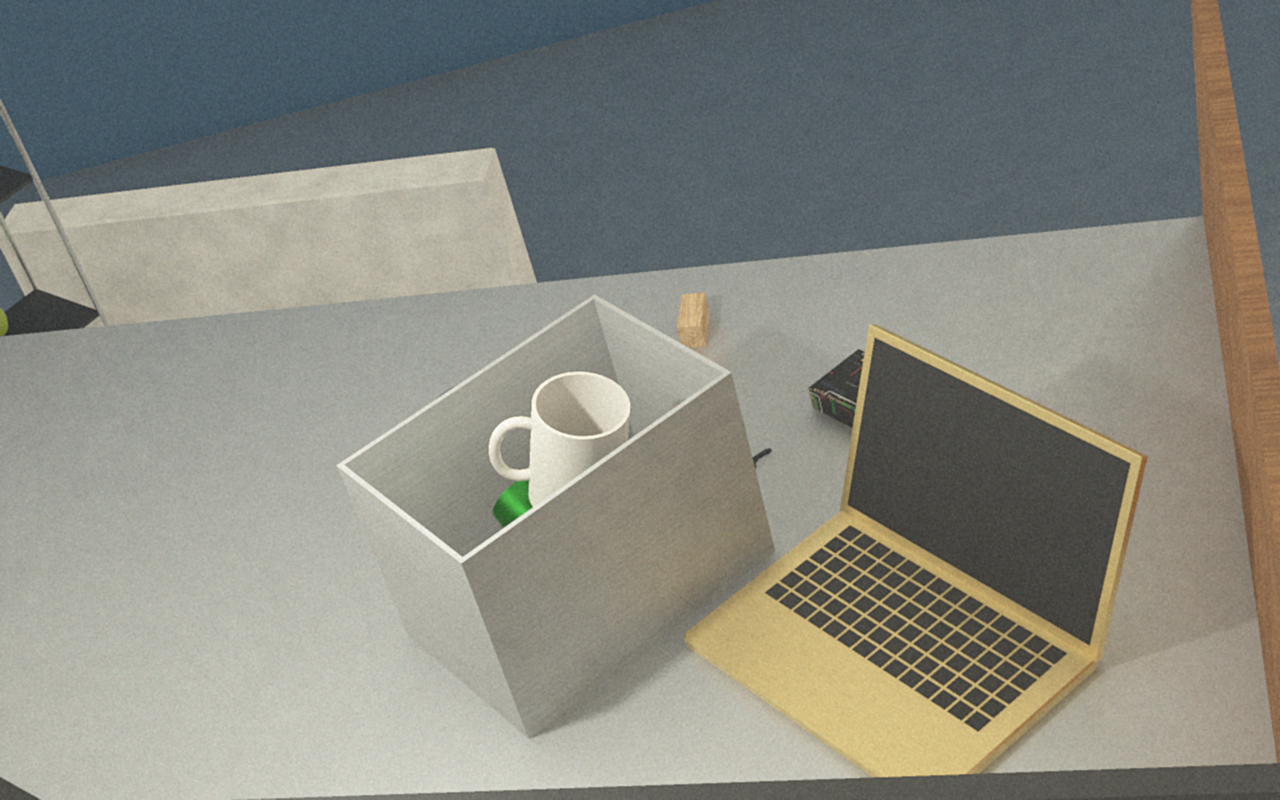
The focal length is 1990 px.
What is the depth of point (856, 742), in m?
1.664
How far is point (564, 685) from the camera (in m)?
1.767
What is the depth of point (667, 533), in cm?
177.5
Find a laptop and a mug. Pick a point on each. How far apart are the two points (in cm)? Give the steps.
Laptop: pixel (939, 573), depth ≈ 179.4 cm
Mug: pixel (569, 415), depth ≈ 178.7 cm
Gap across the image ≈ 36.3 cm
Depth gap = 179.4 − 178.7 = 0.7 cm
Total distance = √(gap across the image² + depth gap²) = √(36.3² + 0.7²) = 36.3 cm
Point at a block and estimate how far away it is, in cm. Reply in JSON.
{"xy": [693, 320], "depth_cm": 214.2}
